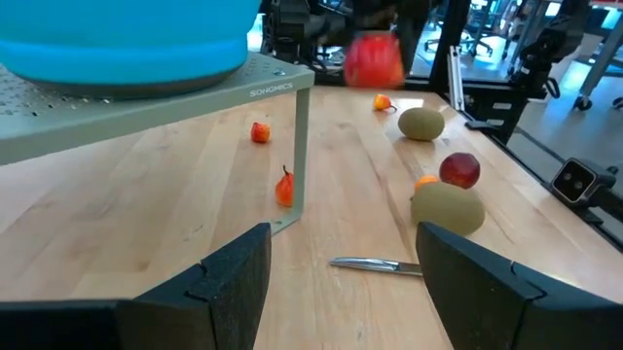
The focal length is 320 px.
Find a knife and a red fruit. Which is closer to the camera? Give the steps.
Knife: pixel (382, 265), depth ≈ 28.2 cm
Red fruit: pixel (459, 168), depth ≈ 37.7 cm
Comparison: 28.2 < 37.7
Closer to the camera: knife
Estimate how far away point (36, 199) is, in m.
0.323
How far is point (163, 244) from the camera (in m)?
0.286
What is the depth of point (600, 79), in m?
3.300
